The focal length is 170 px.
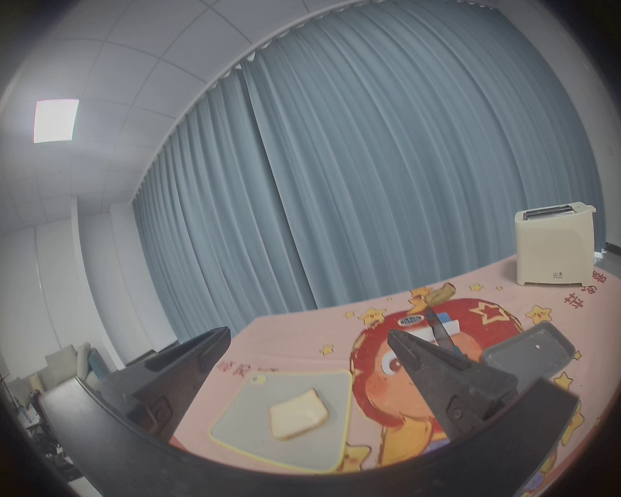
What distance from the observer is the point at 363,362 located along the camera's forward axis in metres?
0.298

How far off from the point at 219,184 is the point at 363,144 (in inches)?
45.00

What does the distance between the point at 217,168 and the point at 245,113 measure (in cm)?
50.3

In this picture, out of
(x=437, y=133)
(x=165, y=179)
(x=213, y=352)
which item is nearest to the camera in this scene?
(x=213, y=352)

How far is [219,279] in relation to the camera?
151.2 cm

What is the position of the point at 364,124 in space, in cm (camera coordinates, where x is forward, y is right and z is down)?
(81.1, 31.1, -72.2)

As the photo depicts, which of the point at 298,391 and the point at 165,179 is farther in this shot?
the point at 165,179

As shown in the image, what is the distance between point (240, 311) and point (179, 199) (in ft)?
4.398

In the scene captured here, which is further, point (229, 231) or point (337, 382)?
point (229, 231)

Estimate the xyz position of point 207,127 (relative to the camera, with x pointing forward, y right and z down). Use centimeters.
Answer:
(117.9, -95.2, -112.0)

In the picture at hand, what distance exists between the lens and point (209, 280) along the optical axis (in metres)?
1.569

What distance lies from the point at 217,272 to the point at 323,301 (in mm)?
1069

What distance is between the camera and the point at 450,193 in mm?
731

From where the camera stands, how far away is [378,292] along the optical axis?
1017 mm

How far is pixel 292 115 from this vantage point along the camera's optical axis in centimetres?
93.7

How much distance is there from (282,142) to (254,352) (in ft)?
3.853

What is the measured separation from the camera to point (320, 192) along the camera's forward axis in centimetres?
101.8

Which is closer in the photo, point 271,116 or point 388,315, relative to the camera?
point 388,315

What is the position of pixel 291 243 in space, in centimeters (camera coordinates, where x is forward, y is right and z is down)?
(113.3, -13.6, -3.6)

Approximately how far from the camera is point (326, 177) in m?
1.001

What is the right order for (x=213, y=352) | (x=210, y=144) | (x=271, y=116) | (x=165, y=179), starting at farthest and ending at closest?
(x=165, y=179), (x=210, y=144), (x=271, y=116), (x=213, y=352)

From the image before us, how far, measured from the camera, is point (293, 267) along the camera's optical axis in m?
1.155

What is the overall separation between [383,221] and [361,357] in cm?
78.1
